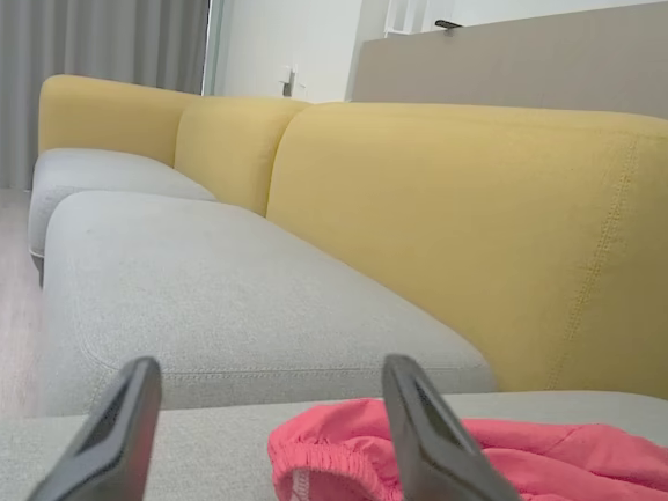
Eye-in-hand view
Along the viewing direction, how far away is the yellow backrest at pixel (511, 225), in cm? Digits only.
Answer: 84.8
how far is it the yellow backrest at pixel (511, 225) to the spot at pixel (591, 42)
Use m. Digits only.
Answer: 0.526
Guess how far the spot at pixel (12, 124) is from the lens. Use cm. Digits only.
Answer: 311.9
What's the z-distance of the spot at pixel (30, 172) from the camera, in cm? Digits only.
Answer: 319.7
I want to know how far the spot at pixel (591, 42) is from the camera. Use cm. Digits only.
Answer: 116.7
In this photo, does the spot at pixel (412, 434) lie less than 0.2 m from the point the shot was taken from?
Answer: yes
